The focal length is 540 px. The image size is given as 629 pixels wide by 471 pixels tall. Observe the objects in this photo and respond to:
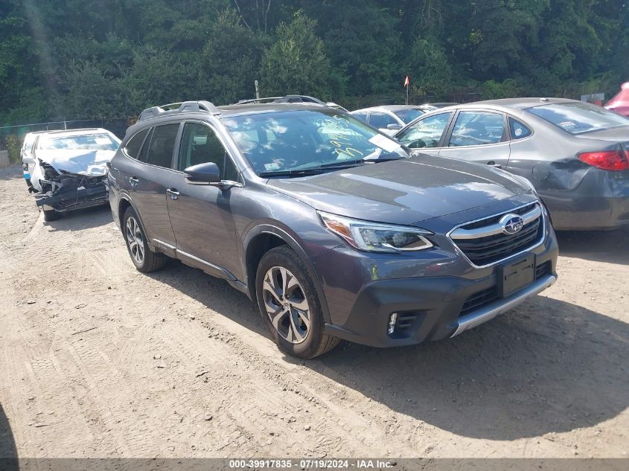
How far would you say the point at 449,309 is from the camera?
127 inches

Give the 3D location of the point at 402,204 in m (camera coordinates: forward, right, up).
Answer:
(3.46, 0.56, 0.20)

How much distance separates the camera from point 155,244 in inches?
225

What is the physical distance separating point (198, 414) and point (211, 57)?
102 ft

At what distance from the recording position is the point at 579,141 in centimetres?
548

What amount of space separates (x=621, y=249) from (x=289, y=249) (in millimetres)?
3977

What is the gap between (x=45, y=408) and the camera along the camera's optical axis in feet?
12.1

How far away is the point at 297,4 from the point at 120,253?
3410 cm

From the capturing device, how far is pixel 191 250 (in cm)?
500

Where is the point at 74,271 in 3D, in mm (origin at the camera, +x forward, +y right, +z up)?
(6938, -3084, -458)

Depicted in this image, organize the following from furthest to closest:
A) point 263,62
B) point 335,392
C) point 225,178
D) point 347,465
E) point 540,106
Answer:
point 263,62, point 540,106, point 225,178, point 335,392, point 347,465

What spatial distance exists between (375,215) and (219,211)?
5.08ft

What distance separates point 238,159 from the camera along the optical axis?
4.33 metres

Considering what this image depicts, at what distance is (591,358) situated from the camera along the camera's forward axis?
364 cm

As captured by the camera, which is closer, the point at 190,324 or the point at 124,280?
the point at 190,324

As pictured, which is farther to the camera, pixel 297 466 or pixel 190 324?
pixel 190 324

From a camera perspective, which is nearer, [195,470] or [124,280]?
[195,470]

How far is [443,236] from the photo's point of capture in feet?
10.7

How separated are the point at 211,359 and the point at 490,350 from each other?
206cm

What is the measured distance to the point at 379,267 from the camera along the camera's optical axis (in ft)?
10.6

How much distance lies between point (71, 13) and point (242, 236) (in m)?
35.0

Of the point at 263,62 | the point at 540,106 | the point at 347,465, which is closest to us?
the point at 347,465

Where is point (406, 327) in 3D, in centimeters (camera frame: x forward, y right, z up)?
(332, 57, -57)
